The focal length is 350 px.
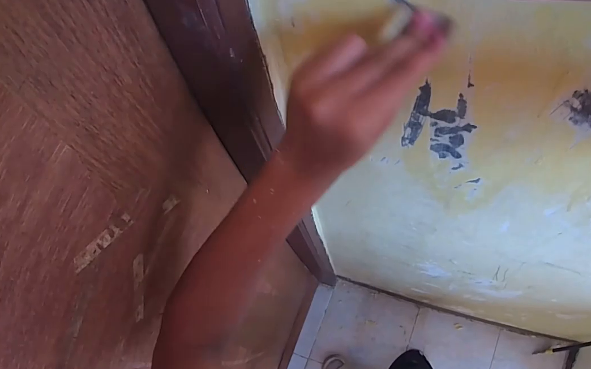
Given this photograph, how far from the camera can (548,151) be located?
268 mm

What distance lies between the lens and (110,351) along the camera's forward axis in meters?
0.315

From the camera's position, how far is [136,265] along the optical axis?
34.2 centimetres

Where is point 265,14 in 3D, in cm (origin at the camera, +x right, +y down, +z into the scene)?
(-3.3, -14.8, 28.2)

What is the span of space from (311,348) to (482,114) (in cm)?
131.2

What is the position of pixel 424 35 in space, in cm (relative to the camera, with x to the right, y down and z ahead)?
(8.6, -10.6, 21.8)

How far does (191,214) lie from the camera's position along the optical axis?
1.384ft

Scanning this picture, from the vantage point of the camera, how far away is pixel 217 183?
45.3 cm

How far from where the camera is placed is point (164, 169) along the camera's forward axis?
0.351m

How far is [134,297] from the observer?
346 millimetres

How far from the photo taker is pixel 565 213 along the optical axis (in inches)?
13.35

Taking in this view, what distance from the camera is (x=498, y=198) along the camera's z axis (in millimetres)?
388

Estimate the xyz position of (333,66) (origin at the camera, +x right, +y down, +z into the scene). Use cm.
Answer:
(2.4, -8.0, 22.8)

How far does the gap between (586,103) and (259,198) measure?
11.24 inches
